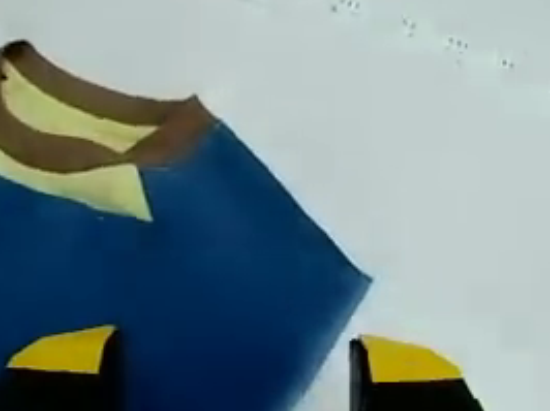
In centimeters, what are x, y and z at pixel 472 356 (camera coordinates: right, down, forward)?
(7.7, 6.1, 15.1)

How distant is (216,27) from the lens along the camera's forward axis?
0.841ft

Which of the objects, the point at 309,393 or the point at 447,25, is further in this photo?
the point at 447,25

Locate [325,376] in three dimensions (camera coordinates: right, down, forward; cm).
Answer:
(1.9, 6.1, 14.5)

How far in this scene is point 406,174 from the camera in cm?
20.1

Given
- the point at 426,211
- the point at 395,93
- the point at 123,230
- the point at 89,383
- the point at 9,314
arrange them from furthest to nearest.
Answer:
the point at 395,93, the point at 426,211, the point at 123,230, the point at 9,314, the point at 89,383

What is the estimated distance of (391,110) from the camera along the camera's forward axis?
22.5 cm

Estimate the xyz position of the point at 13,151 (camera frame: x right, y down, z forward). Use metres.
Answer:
(-0.123, -0.022, 0.179)

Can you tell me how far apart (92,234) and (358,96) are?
0.504 ft

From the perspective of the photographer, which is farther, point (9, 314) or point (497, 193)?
point (497, 193)

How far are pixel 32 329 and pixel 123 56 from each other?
16.7cm

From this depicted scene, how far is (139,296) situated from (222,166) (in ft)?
0.220

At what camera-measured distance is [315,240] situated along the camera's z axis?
6.81 inches

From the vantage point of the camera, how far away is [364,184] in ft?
0.640

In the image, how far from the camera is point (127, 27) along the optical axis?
25.1 cm

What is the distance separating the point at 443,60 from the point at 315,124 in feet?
0.368

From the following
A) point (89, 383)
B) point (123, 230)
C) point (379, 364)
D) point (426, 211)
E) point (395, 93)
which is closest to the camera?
point (89, 383)

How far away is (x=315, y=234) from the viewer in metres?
0.175

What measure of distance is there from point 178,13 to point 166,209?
16.0 cm

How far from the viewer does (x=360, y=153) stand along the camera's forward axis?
0.206 m

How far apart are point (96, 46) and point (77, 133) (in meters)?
0.080

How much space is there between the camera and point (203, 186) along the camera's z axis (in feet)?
0.588

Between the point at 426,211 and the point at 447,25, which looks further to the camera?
the point at 447,25
